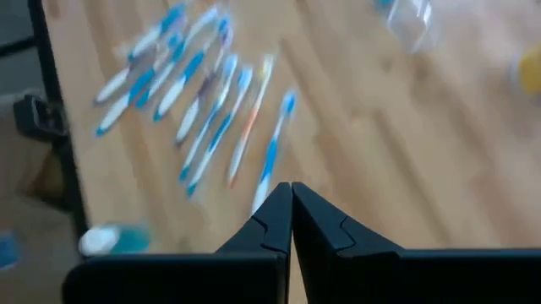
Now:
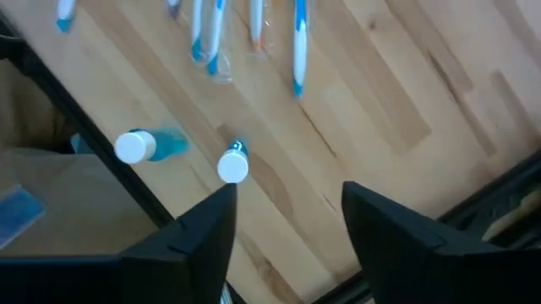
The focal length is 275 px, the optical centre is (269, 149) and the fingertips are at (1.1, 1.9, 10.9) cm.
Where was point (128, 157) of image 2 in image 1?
[89, 245]
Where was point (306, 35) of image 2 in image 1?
[266, 187]
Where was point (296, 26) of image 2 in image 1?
[260, 180]
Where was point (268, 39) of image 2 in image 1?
[238, 182]
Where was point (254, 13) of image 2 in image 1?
[234, 161]
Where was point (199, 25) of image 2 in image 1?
[191, 160]
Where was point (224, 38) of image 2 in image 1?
[206, 173]
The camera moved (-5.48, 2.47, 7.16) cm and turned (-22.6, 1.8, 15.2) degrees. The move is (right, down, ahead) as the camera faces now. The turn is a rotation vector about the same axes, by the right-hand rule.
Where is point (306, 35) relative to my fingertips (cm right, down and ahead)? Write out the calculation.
Same point in image 1: (266, 187)
Lens distortion: small
Corrected for the turn = (266, 187) rotated by (22.6, -1.8, -15.2) degrees = (253, 79)
Disparity in x = 253 - 306 = -53 px
Pixels from centre = 253 - 269 = -16 px
Depth = (focal length × move right - pixels from centre × move ahead) / disparity = (275 × (-5.48) - (-16) × 7.16) / (-53) = (-1507 - (-114.56)) / (-53) = -1392.44 / (-53) = 26.3 cm
Right of the camera = (x - centre x) × depth / focal length = (306 - 269) × 26.3 / 275 = 3.5 cm
Down from the camera = (y - centre y) × depth / focal length = (35 - 149) × 26.3 / 275 = -10.9 cm
Offset = (right, down, depth) - fingertips = (3.5, -10.9, 26.3) - (1.1, 1.9, 10.9) = (2.4, -12.8, 15.4) cm
Between the fingers? no
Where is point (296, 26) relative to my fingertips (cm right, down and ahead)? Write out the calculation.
Same point in image 1: (260, 180)
Lens distortion: small
Corrected for the turn = (260, 180) rotated by (22.6, -1.8, -15.2) degrees = (245, 73)
Disparity in x = 245 - 296 = -51 px
Pixels from centre = 245 - 269 = -24 px
Depth = (focal length × move right - pixels from centre × move ahead) / disparity = (275 × (-5.48) - (-24) × 7.16) / (-51) = (-1507 - (-171.84)) / (-51) = -1335.16 / (-51) = 26.2 cm
Right of the camera = (x - centre x) × depth / focal length = (296 - 269) × 26.2 / 275 = 2.6 cm
Down from the camera = (y - centre y) × depth / focal length = (26 - 149) × 26.2 / 275 = -11.7 cm
Offset = (right, down, depth) - fingertips = (2.6, -11.7, 26.2) - (1.1, 1.9, 10.9) = (1.5, -13.6, 15.3) cm
Between the fingers? no
